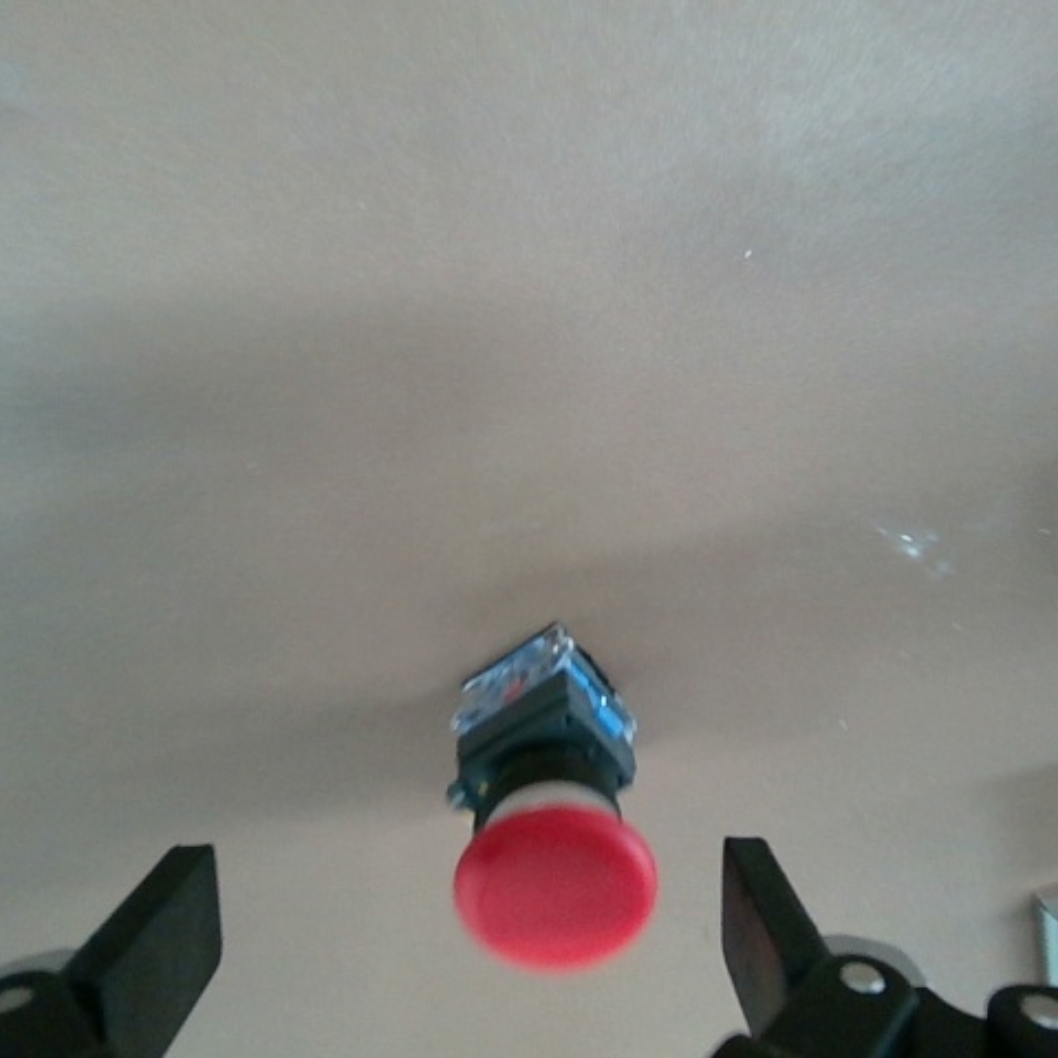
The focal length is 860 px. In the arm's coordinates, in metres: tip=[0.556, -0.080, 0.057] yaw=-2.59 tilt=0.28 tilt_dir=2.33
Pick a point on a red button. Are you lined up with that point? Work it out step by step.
Red button: pixel (554, 882)
Going straight down, the gripper lands at: (475, 861)
Offset right in the image ≈ 0.015 m
Offset up in the image ≈ -0.001 m
Image right, in the arm's axes = (cos(yaw), sin(yaw)) = (cos(-2.59), sin(-2.59)) = (-0.852, -0.524)
Image up, in the arm's axes = (-sin(yaw), cos(yaw)) = (0.524, -0.852)
Move = offset right · image right + offset up · image up = 0.015 · (-0.852, -0.524) + (-0.001) · (0.524, -0.852) = (-0.013, -0.007) m
Target = tip + move = (0.556, -0.080) + (-0.013, -0.007) = (0.543, -0.087) m
Length of the move = √((-0.013)² + (-0.007)²) = 0.015 m
Lined up (within 0.02 m)? 0.015 < 0.02, so yes
